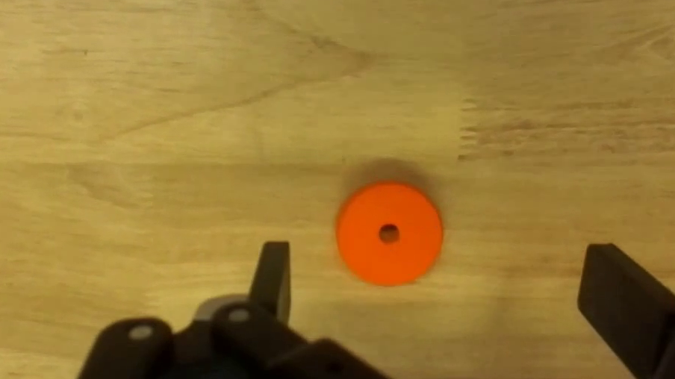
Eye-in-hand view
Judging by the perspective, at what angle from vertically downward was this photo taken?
8 degrees
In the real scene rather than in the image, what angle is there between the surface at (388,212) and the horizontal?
4 degrees
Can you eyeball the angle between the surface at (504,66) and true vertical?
90 degrees
